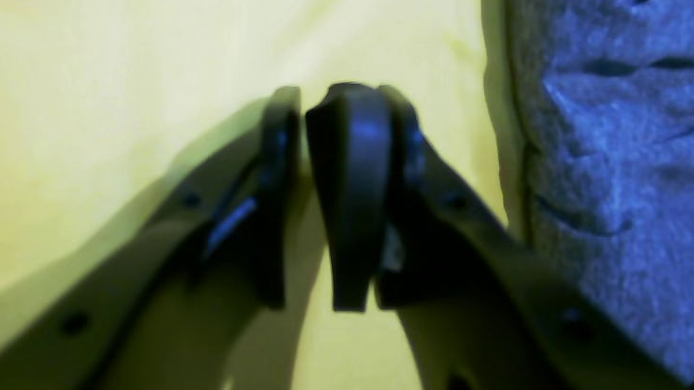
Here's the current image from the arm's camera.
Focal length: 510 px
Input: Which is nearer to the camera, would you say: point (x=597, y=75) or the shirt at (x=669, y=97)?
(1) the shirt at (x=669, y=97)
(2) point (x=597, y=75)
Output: 2
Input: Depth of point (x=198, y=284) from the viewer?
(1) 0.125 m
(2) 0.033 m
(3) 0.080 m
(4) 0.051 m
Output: 3
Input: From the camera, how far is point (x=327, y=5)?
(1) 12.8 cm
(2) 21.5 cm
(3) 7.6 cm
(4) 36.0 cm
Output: 1
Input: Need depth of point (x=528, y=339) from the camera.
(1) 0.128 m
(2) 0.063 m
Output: 2
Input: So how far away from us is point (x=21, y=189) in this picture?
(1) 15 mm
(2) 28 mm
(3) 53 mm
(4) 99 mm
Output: 4
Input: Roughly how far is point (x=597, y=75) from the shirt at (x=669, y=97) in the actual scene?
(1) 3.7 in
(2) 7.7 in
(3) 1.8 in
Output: 3
